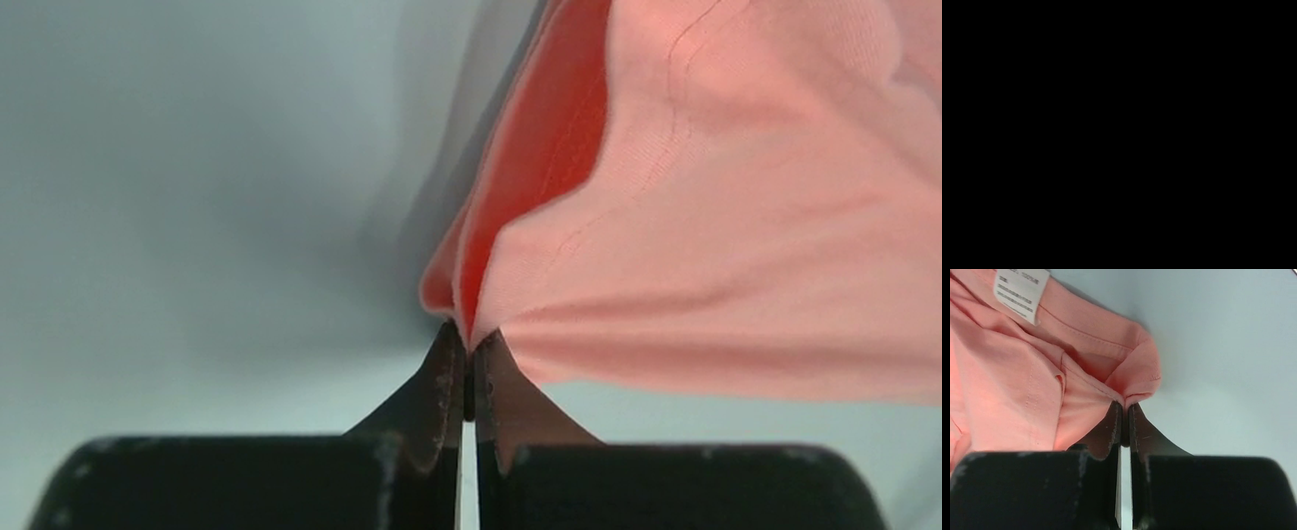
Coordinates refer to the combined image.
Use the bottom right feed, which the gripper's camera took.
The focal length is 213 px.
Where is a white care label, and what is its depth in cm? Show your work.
Pixel: (1019, 293)
Opposite edges: (994, 284), (1040, 297)
Apparent size = sqrt((1040 - 994)**2 + (297 - 284)**2) = 48 px
Real size ~ 3.2 cm
Distance = focal length * real size / apparent size = 213 * 3.2 / 48 = 14.2 cm
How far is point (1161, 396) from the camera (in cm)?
15.4
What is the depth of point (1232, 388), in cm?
13.6
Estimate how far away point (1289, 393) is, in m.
0.129
